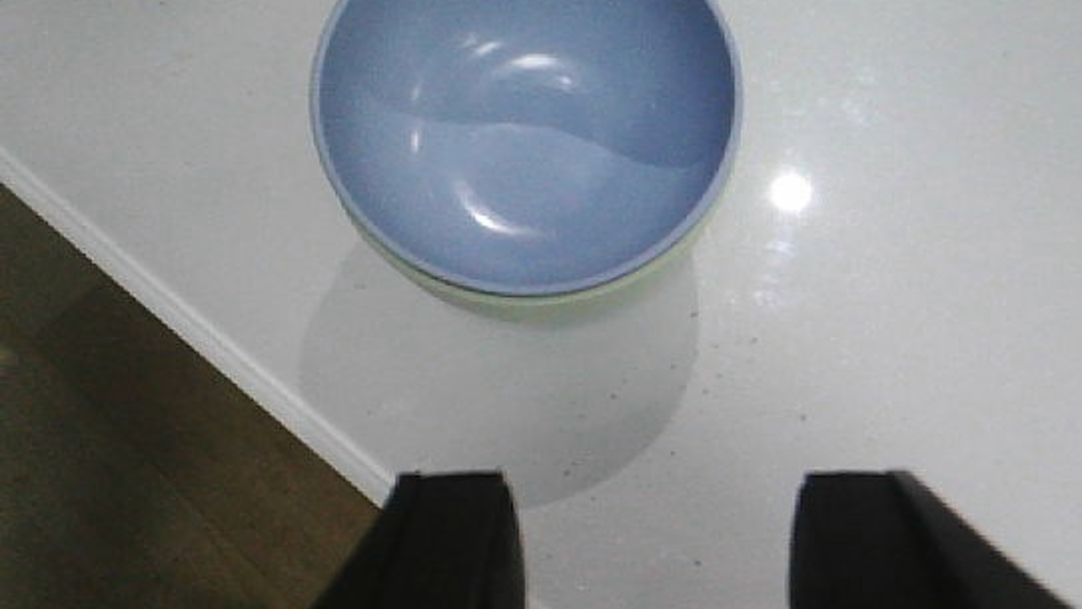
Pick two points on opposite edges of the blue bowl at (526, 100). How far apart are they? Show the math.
Physical size ~ 13.4 cm
Opposite edges: (312, 100), (737, 100)
Apparent size = 737 - 312 = 425 px
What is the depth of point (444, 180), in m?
0.357
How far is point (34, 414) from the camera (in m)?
1.146
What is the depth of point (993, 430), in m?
0.337
